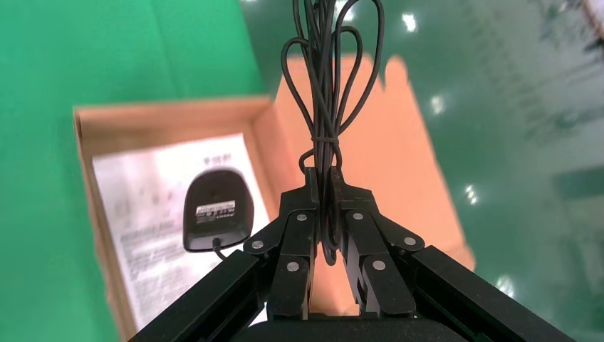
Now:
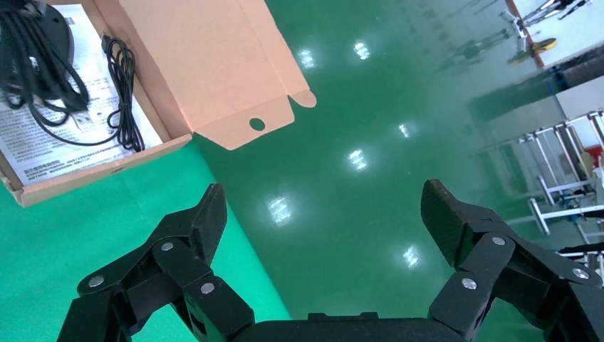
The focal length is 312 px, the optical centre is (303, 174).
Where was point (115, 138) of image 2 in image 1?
hidden
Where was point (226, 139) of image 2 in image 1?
hidden
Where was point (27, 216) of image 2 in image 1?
out of view
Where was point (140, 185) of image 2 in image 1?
out of view
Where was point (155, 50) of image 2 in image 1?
hidden
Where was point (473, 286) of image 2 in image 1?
on the gripper
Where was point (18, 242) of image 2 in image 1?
out of view
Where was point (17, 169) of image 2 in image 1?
out of view
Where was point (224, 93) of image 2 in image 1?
hidden
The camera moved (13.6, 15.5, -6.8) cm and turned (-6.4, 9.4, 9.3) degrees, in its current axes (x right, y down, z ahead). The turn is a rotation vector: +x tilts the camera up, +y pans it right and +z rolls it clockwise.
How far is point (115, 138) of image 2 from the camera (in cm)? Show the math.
In image 1: hidden, so can't triangulate
Depth by eye ≈ 37.4 cm
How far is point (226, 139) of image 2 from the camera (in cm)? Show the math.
In image 1: hidden, so can't triangulate
Depth by eye ≈ 41.1 cm
